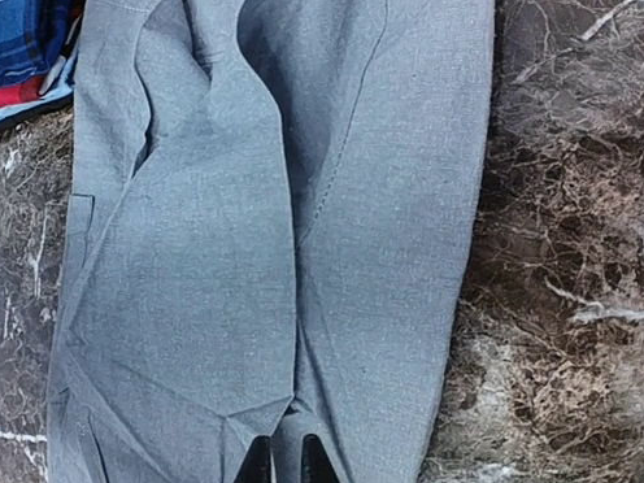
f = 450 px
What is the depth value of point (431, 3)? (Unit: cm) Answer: about 16.6 centimeters
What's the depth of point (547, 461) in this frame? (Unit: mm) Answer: about 149 millimeters
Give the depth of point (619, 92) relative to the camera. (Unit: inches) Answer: about 5.9 inches
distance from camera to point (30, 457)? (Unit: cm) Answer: about 28.6 centimeters
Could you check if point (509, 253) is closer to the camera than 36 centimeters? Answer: yes
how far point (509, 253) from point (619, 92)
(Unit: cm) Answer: about 8.4 centimeters
